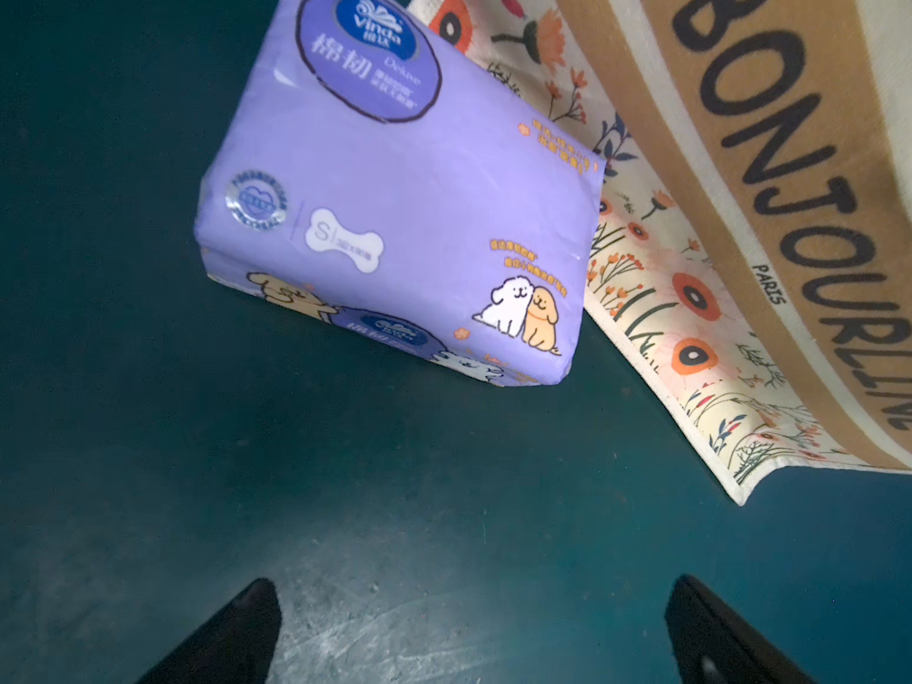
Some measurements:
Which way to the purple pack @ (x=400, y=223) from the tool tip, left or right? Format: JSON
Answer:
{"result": "left"}
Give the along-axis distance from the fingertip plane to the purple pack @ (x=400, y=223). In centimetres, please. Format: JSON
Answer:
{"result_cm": 6.2}
